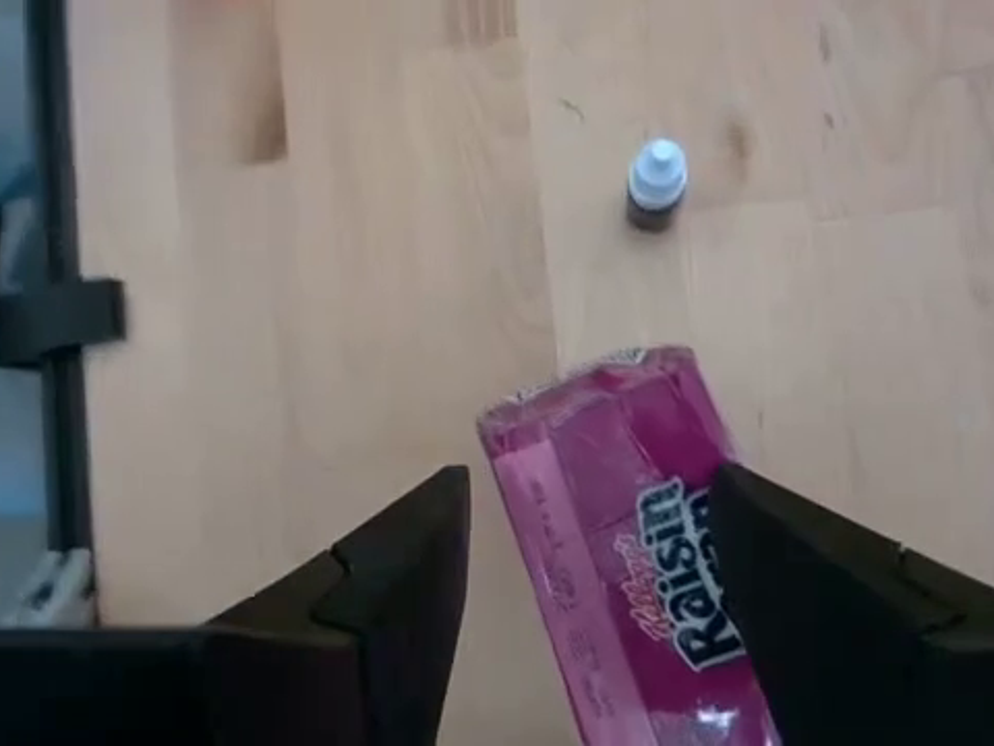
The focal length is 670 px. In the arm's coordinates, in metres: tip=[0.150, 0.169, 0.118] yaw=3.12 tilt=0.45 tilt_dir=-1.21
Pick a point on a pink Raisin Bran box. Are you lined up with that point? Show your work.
Pink Raisin Bran box: pixel (640, 543)
Spot straight below the gripper: (591, 485)
Error right in the image ~ 0.008 m
Error up in the image ~ -0.010 m
Image right, in the arm's axes = (cos(yaw), sin(yaw)) = (cos(3.12), sin(3.12)) = (-1.000, 0.022)
Image up, in the arm's axes = (-sin(yaw), cos(yaw)) = (-0.022, -1.000)
Move = error right * image right + error up * image up = 0.008 * (-1.000, 0.022) + (-0.010) * (-0.022, -1.000) = (-0.008, 0.010) m
Target = tip + move = (0.150, 0.169) + (-0.008, 0.010) = (0.142, 0.179) m
Distance to move = sqrt((-0.008)**2 + 0.010**2) = 0.013 m
Lined up (within 0.02 m)? 0.013 < 0.02, so yes
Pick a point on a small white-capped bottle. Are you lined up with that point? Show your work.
Small white-capped bottle: pixel (655, 185)
Spot straight below the gripper: (591, 485)
Error right in the image ~ 0.012 m
Error up in the image ~ 0.081 m
Image right, in the arm's axes = (cos(yaw), sin(yaw)) = (cos(3.12), sin(3.12)) = (-1.000, 0.022)
Image up, in the arm's axes = (-sin(yaw), cos(yaw)) = (-0.022, -1.000)
Move = error right * image right + error up * image up = 0.012 * (-1.000, 0.022) + 0.081 * (-0.022, -1.000) = (-0.014, -0.081) m
Target = tip + move = (0.150, 0.169) + (-0.014, -0.081) = (0.136, 0.088) m
Distance to move = sqrt((-0.014)**2 + (-0.081)**2) = 0.082 m
Lined up (within 0.02 m)? 0.082 >= 0.02, so no
